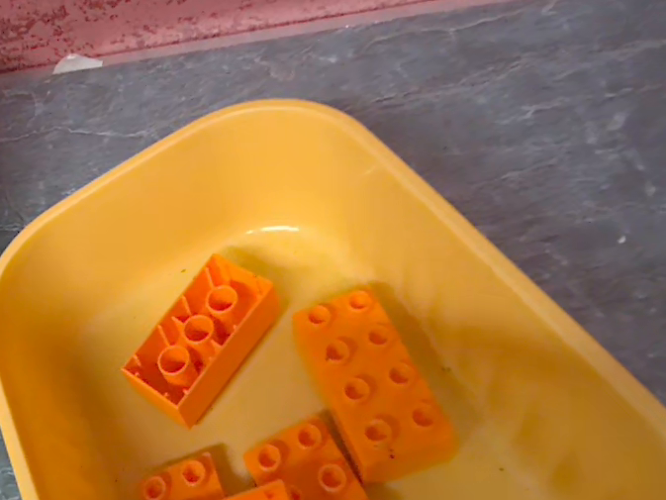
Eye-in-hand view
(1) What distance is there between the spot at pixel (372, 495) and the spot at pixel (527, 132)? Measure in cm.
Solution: 17.3 cm
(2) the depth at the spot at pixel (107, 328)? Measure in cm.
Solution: 29.4 cm
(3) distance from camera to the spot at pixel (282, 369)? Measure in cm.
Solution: 28.3 cm
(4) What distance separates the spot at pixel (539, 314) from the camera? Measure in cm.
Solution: 22.1 cm
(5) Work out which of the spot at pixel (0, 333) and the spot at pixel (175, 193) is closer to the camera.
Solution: the spot at pixel (0, 333)
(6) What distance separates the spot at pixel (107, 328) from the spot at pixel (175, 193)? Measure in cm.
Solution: 6.6 cm
